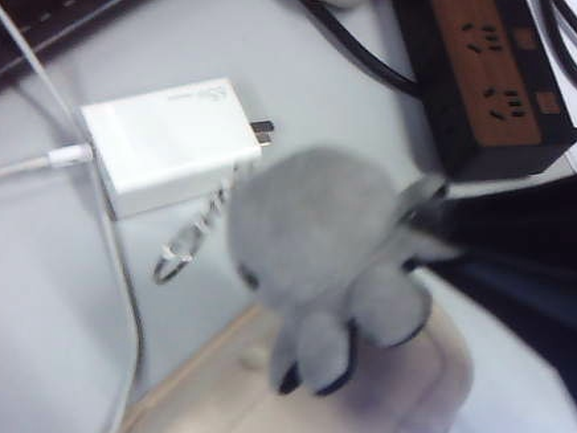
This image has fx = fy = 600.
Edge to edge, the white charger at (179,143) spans 6.7 centimeters.
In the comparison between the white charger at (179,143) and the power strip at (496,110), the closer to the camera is the white charger.
